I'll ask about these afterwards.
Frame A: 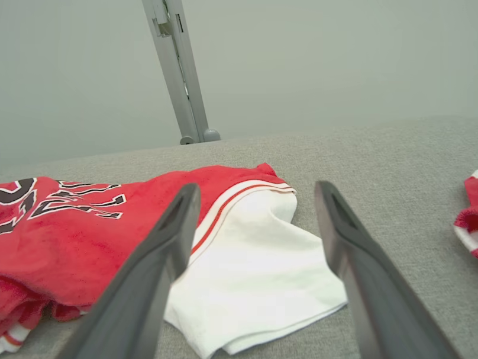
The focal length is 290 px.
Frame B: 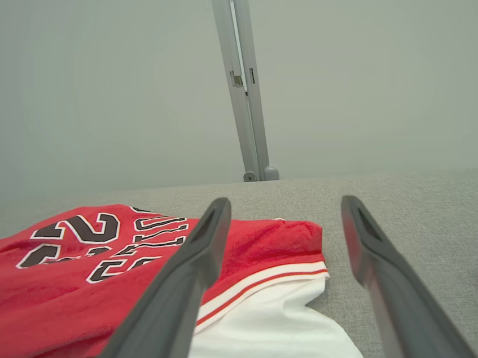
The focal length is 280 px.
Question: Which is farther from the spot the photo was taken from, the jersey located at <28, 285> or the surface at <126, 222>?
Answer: the surface at <126, 222>

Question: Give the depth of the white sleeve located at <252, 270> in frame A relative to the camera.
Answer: 19.4 cm

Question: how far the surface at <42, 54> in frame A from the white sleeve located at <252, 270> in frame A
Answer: 67.6 cm

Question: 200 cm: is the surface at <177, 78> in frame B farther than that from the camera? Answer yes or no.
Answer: no

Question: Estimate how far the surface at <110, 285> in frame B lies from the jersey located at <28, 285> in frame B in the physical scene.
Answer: 7.6 cm

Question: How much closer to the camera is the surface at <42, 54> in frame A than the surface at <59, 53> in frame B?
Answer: 10.5 cm

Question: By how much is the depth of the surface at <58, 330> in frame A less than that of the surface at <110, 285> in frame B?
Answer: 4.7 cm

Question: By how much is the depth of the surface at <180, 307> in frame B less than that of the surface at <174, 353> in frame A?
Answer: 10.2 cm

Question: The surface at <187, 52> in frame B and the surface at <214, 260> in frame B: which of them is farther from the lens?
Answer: the surface at <187, 52> in frame B

